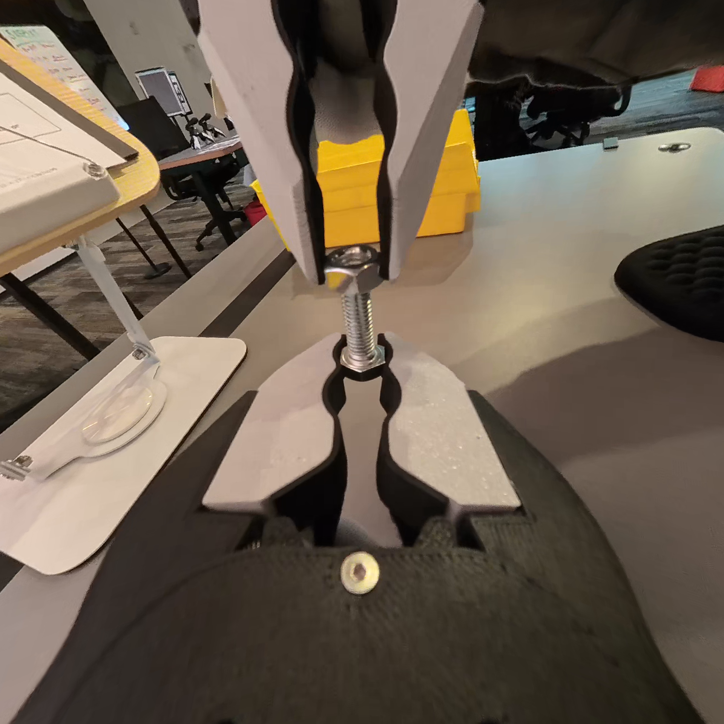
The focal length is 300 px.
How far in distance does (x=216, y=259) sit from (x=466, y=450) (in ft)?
1.898

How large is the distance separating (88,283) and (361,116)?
151.80 inches

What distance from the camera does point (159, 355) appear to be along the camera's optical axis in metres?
0.352

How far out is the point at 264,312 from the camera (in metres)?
0.376

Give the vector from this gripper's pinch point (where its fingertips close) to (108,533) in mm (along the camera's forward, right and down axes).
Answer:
(65, -174, 127)

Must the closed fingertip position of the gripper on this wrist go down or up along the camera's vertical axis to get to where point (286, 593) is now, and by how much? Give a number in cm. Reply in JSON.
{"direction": "down", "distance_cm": 4.6}

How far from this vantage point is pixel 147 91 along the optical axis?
260.8cm

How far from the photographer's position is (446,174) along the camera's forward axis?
350 millimetres

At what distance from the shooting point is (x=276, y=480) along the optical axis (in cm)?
6.7

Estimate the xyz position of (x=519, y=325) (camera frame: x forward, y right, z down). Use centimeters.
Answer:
(26.6, 13.8, -3.2)

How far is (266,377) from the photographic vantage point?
0.291m

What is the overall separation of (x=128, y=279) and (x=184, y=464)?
3448 millimetres

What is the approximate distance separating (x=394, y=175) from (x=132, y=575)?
9.7 cm

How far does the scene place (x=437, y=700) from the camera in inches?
1.48

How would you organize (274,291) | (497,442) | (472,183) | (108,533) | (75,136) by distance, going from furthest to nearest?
1. (274,291)
2. (472,183)
3. (75,136)
4. (108,533)
5. (497,442)

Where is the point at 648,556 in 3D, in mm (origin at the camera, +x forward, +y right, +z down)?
(143, 135, 91)

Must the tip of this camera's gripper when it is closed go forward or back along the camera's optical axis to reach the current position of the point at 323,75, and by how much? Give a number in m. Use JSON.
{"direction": "back", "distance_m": 0.027}

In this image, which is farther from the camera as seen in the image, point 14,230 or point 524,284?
point 524,284

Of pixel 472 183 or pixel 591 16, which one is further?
pixel 472 183

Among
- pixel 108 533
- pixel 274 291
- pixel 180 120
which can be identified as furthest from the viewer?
pixel 180 120

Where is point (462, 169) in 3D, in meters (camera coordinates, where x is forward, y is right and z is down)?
(0.343, 0.114, -0.218)

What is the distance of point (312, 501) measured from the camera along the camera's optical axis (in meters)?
0.069

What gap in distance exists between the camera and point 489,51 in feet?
0.511

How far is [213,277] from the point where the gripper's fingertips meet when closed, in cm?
43.8

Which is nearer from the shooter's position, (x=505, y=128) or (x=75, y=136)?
(x=75, y=136)

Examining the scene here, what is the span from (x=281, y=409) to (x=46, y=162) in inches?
10.95

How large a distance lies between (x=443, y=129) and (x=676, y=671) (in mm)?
210
